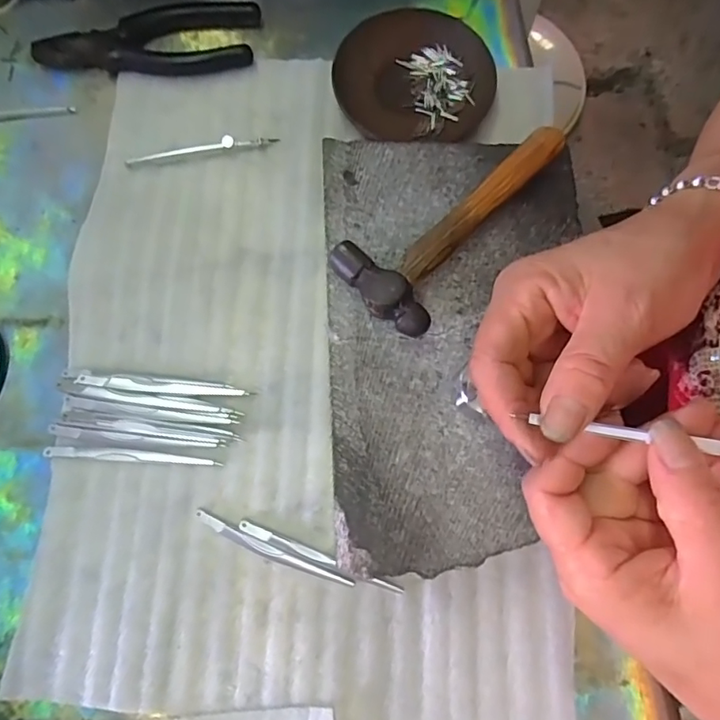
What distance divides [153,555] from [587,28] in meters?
1.27

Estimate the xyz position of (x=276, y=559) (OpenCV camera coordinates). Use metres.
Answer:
(-0.050, 0.119, 0.309)

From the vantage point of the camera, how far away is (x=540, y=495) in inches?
8.18

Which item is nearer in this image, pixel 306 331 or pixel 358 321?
pixel 358 321

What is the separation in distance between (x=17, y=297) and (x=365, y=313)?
0.792 ft

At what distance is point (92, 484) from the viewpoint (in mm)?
317

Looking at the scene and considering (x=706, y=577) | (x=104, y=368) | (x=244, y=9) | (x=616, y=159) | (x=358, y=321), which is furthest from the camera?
(x=616, y=159)

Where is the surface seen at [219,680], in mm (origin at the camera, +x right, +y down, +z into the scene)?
(-80, 181, 294)

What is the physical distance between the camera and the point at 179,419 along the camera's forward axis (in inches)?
12.69

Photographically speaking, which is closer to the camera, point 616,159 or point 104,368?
point 104,368

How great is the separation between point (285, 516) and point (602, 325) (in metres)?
0.21

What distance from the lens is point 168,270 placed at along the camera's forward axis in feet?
1.15

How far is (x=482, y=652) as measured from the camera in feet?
0.99

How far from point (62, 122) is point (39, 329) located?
0.16 meters

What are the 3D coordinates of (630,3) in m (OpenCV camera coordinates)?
(0.571, -0.752, 1.103)

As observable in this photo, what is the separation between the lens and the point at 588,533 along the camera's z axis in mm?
201

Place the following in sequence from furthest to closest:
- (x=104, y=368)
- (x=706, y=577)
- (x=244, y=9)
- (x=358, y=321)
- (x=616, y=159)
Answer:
(x=616, y=159), (x=244, y=9), (x=104, y=368), (x=358, y=321), (x=706, y=577)

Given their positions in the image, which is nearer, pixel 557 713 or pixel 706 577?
pixel 706 577

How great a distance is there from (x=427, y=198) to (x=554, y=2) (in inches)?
43.12

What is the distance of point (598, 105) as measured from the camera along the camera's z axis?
1052mm

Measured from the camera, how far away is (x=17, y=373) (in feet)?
1.09

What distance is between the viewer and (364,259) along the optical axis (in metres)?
0.28

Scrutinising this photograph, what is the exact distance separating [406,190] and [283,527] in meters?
0.22
